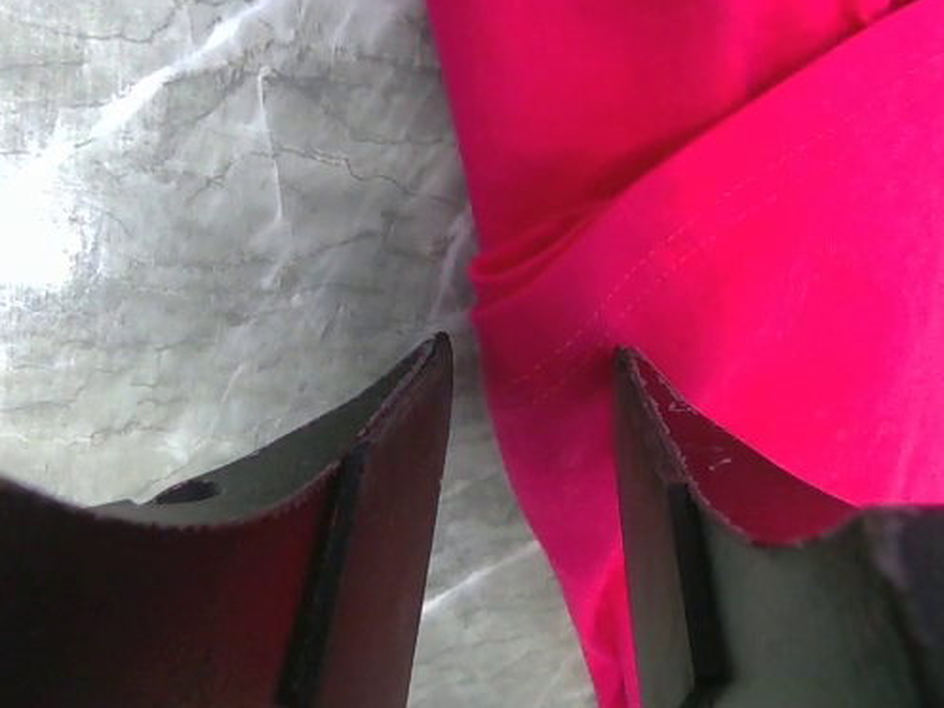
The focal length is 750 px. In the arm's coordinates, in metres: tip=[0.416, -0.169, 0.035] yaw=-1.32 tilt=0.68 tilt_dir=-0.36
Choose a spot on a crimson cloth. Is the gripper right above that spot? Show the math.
Crimson cloth: pixel (811, 84)
Going straight down, the gripper lands at: (520, 348)
Offset right in the image: about 0.064 m
Offset up in the image: about 0.052 m
Image right, in the arm's axes = (cos(yaw), sin(yaw)) = (cos(-1.32), sin(-1.32)) = (0.248, -0.969)
Image up, in the arm's axes = (-sin(yaw), cos(yaw)) = (0.969, 0.248)
Move = offset right * image right + offset up * image up = 0.064 * (0.248, -0.969) + 0.052 * (0.969, 0.248) = (0.066, -0.049) m
Target = tip + move = (0.416, -0.169) + (0.066, -0.049) = (0.482, -0.218) m
Length of the move = sqrt(0.066^2 + (-0.049)^2) = 0.082 m
Lined up (within 0.02 m)? 0.082 >= 0.02, so no
